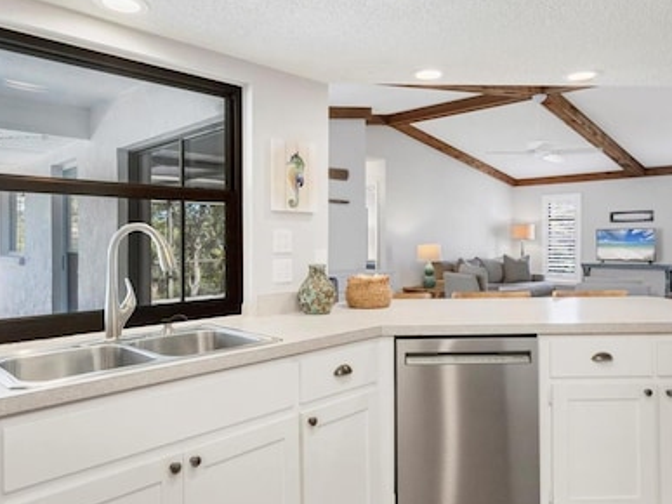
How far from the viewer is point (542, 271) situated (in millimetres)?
10115

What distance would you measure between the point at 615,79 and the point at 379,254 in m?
5.56

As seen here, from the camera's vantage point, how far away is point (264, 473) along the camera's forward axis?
1.82 meters

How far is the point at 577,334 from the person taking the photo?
2.21 meters

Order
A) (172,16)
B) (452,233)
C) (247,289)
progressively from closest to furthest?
(172,16)
(247,289)
(452,233)

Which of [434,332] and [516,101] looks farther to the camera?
[516,101]

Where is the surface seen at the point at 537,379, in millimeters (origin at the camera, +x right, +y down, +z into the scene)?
(834, 526, 2232)

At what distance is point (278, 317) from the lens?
8.43ft

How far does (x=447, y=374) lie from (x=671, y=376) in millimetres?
922

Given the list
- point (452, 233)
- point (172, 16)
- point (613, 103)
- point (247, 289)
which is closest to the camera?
point (172, 16)

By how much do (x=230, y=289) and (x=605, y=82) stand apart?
2.19m

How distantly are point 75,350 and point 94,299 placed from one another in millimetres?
488

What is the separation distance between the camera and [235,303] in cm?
260

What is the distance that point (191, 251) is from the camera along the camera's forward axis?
255cm

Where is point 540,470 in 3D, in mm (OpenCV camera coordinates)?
(855, 905, 2257)

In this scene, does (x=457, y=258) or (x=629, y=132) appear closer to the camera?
(x=629, y=132)

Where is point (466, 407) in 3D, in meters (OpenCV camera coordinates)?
(0.54, 0.64, 2.23)

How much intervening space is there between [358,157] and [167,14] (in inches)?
199

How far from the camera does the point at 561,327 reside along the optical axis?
2208mm

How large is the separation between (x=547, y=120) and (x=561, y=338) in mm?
5709

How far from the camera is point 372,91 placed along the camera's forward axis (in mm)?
6146

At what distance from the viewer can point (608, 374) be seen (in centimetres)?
221
